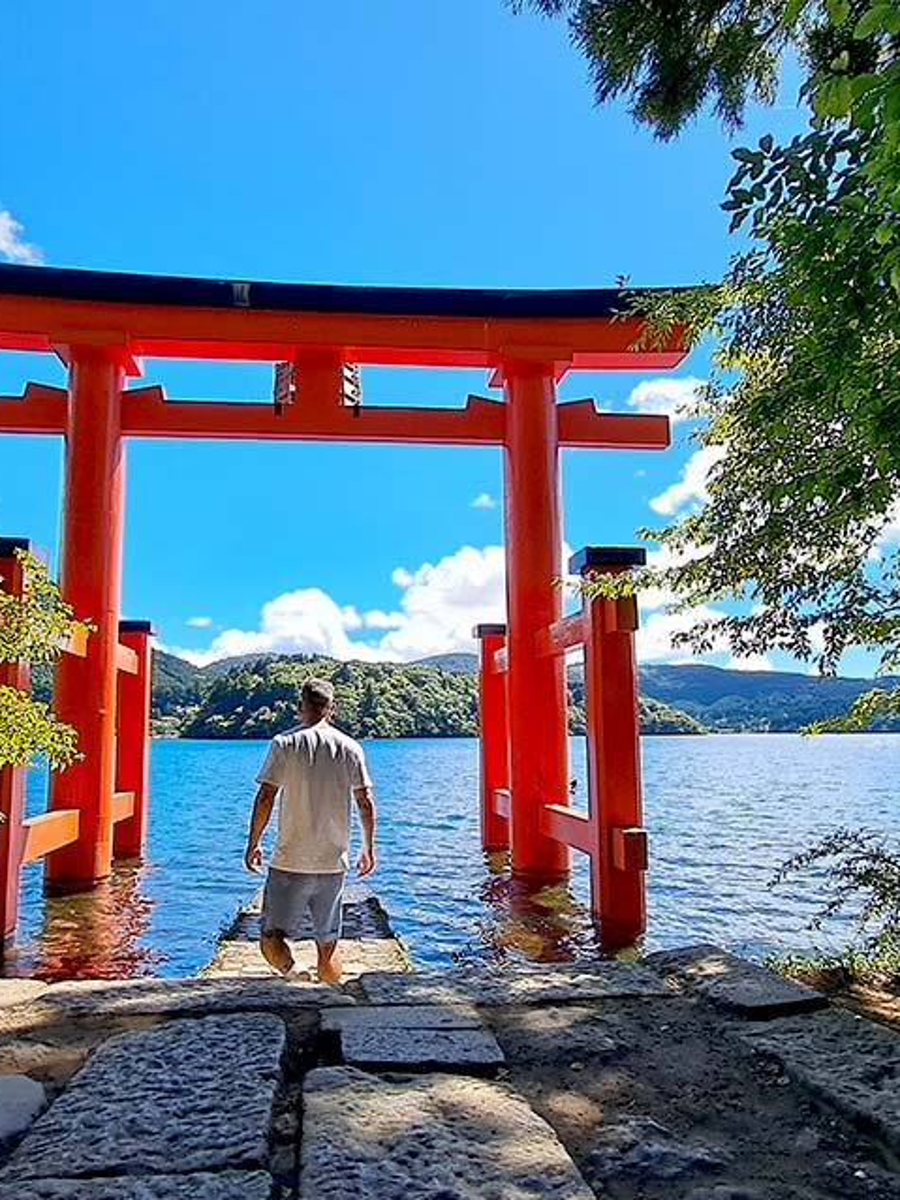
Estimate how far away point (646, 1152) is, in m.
1.643
